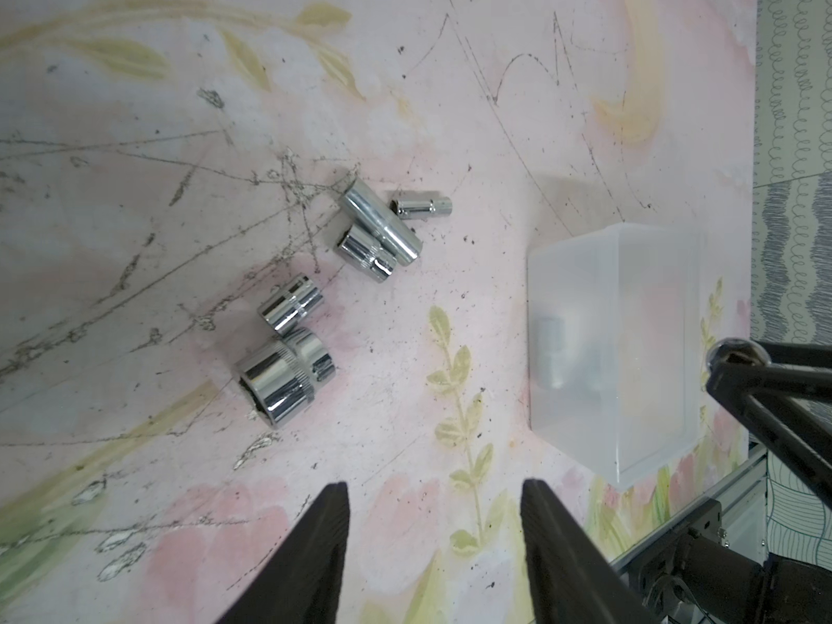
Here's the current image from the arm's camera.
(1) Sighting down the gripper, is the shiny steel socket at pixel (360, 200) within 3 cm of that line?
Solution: no
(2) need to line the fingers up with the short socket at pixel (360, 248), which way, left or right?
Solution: left
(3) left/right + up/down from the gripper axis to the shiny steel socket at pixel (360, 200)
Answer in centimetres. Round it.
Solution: left 4 cm, then up 5 cm
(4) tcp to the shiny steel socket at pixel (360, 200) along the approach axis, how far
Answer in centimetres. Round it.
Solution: 11 cm
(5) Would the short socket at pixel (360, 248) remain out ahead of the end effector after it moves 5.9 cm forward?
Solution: yes
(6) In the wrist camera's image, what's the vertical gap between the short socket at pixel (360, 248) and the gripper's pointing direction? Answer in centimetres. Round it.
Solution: up 3 cm
